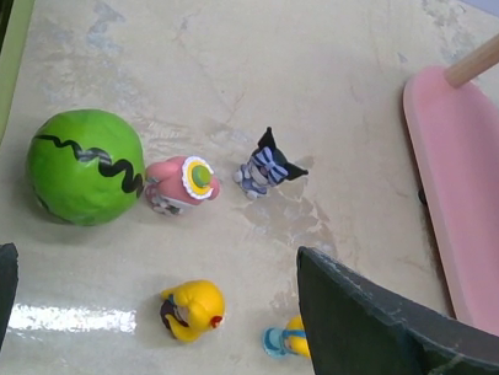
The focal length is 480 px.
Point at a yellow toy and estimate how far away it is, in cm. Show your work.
Location: (193, 306)
Edges: (183, 283), (201, 333)
Size in the image = sqrt((201 - 183)**2 + (333 - 283)**2) = 53 px
True size ~ 3.5 cm
Depth = focal length * true size / size in the image = 480 * 3.5 / 53 = 31.7 cm
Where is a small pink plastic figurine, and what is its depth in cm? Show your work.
Location: (180, 183)
Edges: (170, 159), (189, 207)
Size in the image = sqrt((189 - 170)**2 + (207 - 159)**2) = 52 px
True size ~ 3.9 cm
Depth = focal length * true size / size in the image = 480 * 3.9 / 52 = 36.0 cm
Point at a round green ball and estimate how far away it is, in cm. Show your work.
Location: (84, 160)
Edges: (27, 167), (144, 167)
Size in the image = 144 - 27 = 117 px
True size ~ 7.6 cm
Depth = focal length * true size / size in the image = 480 * 7.6 / 117 = 31.2 cm
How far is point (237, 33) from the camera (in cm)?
52.6
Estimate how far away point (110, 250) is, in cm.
36.4
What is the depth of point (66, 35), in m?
0.428
